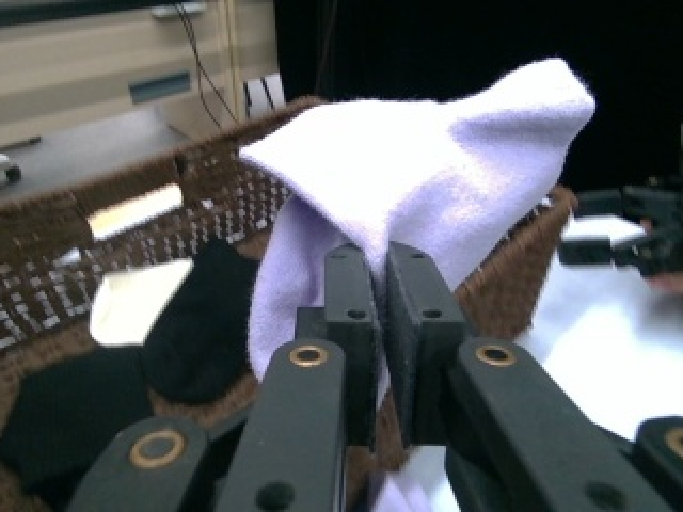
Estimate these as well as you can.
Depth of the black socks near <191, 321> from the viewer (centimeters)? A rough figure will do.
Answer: About 33 cm from the camera.
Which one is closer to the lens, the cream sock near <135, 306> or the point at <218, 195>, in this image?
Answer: Going with the cream sock near <135, 306>.
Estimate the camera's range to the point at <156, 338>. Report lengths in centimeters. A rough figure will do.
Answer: About 32 cm from the camera.
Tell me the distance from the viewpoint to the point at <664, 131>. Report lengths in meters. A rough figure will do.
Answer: Around 1.08 m.
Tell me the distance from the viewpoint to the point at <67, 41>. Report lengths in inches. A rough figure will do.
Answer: Around 50 in.
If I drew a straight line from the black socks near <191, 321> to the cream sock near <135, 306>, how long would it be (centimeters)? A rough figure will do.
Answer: About 5 cm.
